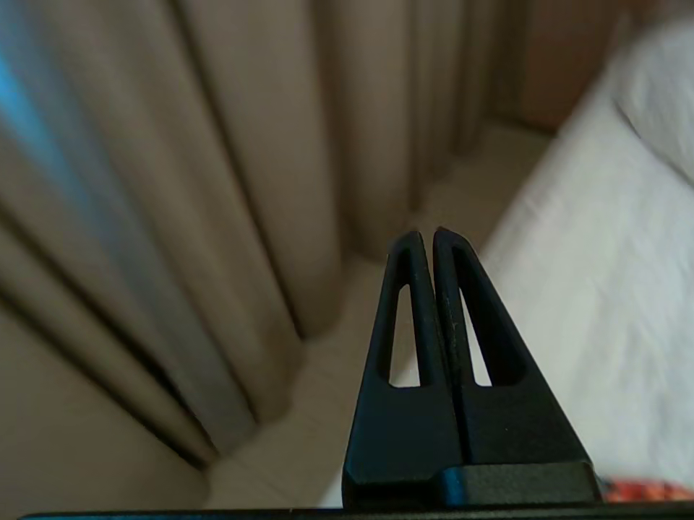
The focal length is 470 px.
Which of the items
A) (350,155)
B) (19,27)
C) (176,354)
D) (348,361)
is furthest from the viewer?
(348,361)

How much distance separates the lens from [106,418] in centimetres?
85.5

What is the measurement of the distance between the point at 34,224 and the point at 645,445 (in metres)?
0.89

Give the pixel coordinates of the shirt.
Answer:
(646, 491)

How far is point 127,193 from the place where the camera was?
69.5 centimetres

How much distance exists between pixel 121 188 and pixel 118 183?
10 millimetres

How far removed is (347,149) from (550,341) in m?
0.66

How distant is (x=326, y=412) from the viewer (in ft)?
4.44

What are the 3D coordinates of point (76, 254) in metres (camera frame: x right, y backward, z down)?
(-0.388, -0.709, -0.007)

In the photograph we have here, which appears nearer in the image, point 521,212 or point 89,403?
point 89,403

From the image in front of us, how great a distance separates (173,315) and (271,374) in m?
0.38

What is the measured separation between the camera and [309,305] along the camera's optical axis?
1.31 meters

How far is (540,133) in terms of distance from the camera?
2.12 meters

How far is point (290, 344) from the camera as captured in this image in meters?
1.29

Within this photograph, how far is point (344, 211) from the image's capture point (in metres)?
1.37

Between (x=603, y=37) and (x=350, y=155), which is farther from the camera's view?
(x=603, y=37)

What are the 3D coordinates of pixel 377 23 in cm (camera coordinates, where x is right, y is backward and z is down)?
(5.8, -89.4, -44.9)

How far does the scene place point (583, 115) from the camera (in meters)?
1.20
